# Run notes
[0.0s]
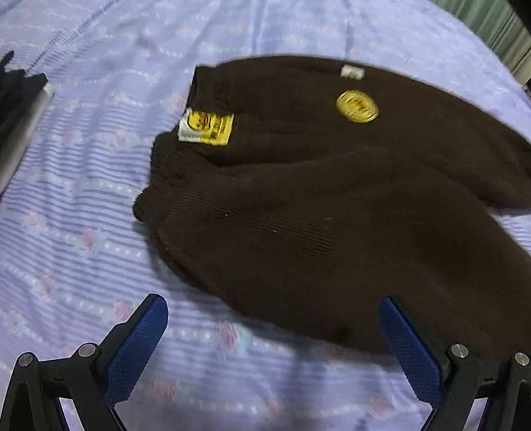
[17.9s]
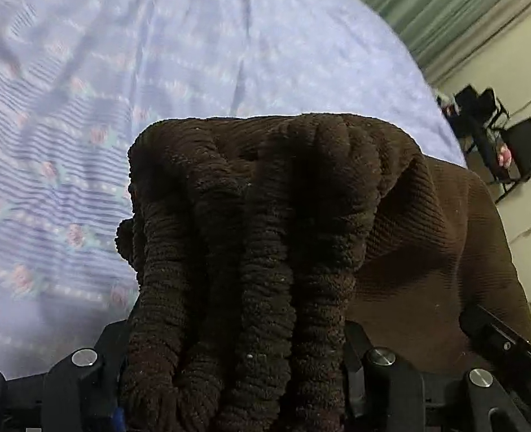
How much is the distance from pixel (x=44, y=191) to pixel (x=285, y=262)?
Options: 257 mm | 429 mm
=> 257 mm
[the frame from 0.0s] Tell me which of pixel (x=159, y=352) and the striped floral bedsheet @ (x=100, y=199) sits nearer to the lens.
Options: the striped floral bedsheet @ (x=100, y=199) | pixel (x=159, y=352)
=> pixel (x=159, y=352)
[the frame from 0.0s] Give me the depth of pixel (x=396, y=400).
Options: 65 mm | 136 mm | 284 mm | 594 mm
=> 136 mm
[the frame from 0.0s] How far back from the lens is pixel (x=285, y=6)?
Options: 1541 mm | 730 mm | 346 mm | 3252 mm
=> 346 mm
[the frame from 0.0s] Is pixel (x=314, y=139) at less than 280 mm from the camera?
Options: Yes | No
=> Yes
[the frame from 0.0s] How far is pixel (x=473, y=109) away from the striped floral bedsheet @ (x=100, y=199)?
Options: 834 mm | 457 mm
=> 457 mm
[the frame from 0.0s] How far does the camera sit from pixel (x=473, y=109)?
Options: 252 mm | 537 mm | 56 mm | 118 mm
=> 252 mm
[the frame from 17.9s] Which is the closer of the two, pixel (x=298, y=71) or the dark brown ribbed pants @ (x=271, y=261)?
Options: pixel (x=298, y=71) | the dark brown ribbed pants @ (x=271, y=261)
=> the dark brown ribbed pants @ (x=271, y=261)
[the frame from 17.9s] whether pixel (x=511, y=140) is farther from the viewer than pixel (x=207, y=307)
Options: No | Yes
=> Yes
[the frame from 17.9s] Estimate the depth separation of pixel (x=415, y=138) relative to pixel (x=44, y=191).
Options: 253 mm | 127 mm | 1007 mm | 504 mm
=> 504 mm
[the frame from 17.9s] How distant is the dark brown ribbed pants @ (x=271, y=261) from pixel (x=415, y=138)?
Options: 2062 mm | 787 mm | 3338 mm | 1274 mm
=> 787 mm
